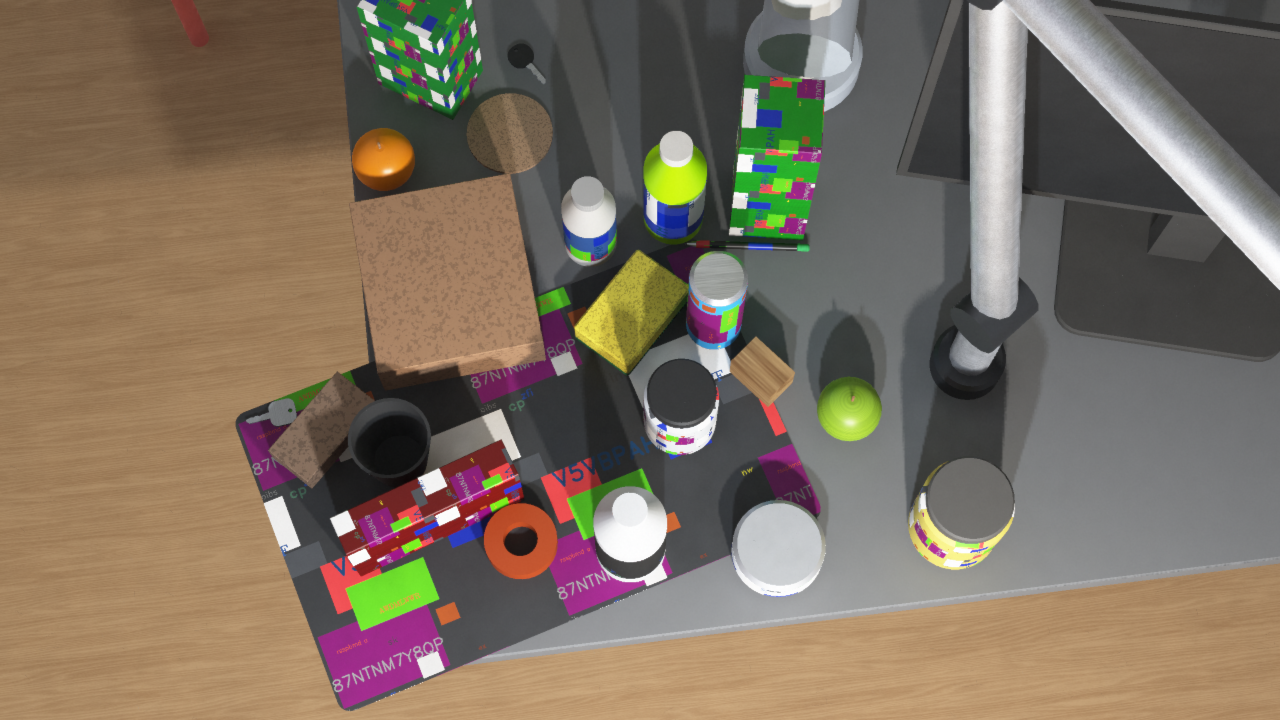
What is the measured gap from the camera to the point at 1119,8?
1459 mm

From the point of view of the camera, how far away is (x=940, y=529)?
1.726 meters

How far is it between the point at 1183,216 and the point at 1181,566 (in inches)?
12.74

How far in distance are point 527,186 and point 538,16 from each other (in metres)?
0.186

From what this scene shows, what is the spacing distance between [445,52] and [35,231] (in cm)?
119.9

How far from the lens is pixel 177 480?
2.704 meters

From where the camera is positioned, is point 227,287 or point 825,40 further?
point 227,287

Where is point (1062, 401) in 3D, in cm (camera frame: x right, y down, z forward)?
(40.2, 3.9, 187.2)

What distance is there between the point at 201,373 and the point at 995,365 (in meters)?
1.310

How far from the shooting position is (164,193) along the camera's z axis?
9.298 feet

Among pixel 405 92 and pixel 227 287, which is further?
pixel 227 287

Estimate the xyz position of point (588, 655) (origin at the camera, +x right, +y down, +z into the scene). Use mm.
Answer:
(-69, 395, 2631)

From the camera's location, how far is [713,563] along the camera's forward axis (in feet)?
5.983

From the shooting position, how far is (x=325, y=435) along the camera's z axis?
1831 mm

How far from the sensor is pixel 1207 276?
1.900 meters

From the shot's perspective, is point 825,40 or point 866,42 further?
point 866,42

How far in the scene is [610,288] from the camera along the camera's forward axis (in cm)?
187.0
